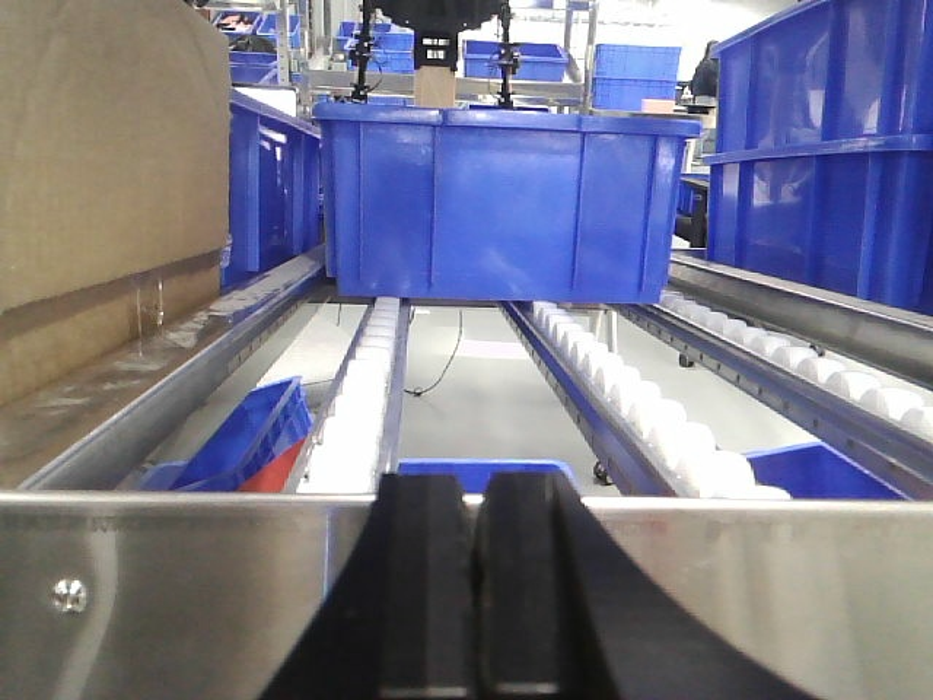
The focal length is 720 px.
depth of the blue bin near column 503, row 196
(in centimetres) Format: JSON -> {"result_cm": 68}
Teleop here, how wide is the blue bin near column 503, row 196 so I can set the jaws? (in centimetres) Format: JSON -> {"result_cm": 18}
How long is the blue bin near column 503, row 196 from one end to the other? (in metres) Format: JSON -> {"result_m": 0.34}
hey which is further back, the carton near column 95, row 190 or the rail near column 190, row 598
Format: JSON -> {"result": "carton"}
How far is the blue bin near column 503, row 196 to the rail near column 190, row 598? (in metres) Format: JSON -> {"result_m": 0.55}
